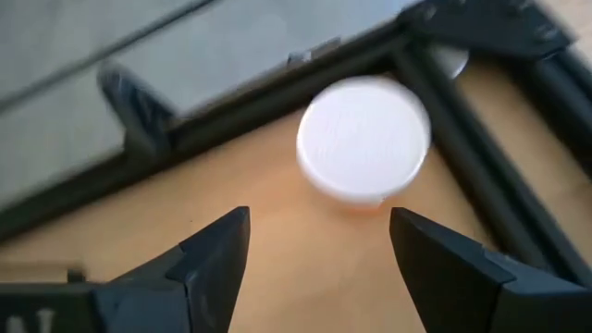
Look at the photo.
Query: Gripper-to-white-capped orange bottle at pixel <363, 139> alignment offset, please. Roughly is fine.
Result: Right: 1 inch, then up: 1 inch.
